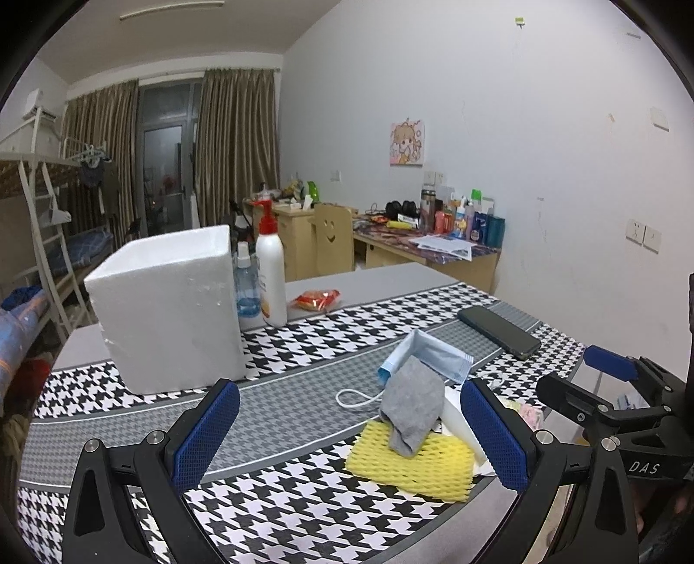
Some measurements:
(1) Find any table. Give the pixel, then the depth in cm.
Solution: (x=382, y=290), 57.0 cm
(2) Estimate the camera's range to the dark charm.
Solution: I can't answer that: there isn't a dark charm in the photo.
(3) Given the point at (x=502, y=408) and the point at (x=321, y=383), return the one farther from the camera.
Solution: the point at (x=321, y=383)
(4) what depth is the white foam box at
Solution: 22.8 cm
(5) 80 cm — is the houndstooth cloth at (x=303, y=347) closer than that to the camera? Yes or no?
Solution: yes
